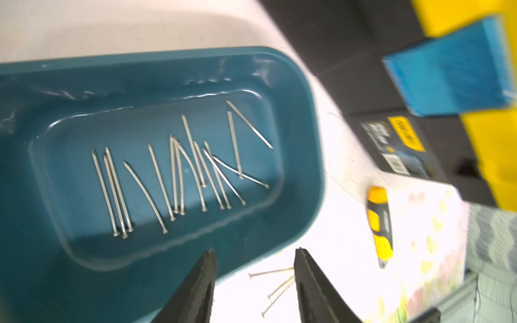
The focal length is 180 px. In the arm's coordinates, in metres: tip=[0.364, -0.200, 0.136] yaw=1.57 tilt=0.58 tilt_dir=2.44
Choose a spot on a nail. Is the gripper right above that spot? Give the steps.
Nail: pixel (164, 229)
Going straight down, the gripper lands at: (214, 202)
Gap right in the image: about -0.051 m
Gap up in the image: about -0.019 m
Image right, in the arm's axes = (cos(yaw), sin(yaw)) = (cos(1.57), sin(1.57)) = (0.001, 1.000)
Image up, in the arm's axes = (-sin(yaw), cos(yaw)) = (-1.000, 0.001)
Move = gap right * image right + gap up * image up = -0.051 * (0.001, 1.000) + (-0.019) * (-1.000, 0.001) = (0.019, -0.051) m
Goal = tip + move = (0.364, -0.200) + (0.019, -0.051) = (0.383, -0.251) m
Distance to move = sqrt(0.019^2 + (-0.051)^2) = 0.054 m
Lined up (within 0.02 m)? 0.054 >= 0.02, so no
